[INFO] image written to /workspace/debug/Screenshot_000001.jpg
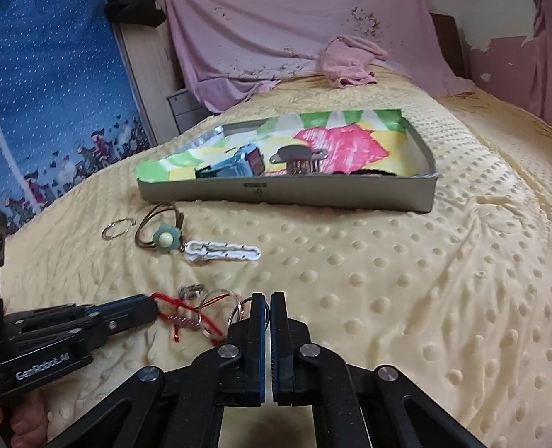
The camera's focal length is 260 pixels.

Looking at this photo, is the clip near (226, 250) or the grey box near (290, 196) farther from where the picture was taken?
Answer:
grey box
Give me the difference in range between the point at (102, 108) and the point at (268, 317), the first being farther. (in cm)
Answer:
75.0
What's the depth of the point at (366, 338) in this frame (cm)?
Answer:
11.3
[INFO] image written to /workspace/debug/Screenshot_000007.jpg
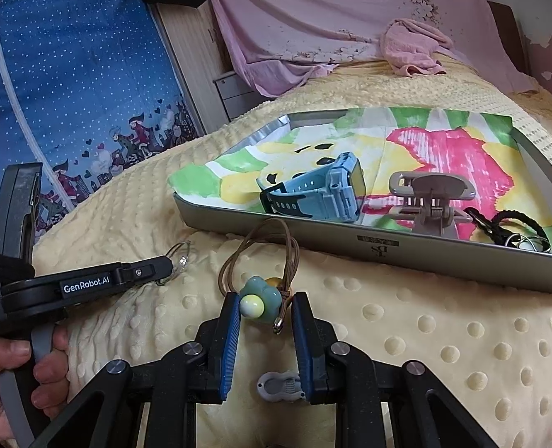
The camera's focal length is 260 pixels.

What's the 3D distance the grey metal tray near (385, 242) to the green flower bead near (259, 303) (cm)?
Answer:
7.4
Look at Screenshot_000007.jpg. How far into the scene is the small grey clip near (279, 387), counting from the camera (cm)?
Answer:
9.4
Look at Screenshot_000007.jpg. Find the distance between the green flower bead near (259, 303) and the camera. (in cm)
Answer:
11.1
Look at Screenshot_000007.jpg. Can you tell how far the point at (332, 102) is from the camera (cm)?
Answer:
52.2
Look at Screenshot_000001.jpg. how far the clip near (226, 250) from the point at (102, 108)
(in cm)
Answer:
112.7
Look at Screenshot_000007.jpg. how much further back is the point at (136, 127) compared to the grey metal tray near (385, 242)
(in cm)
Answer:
71.6
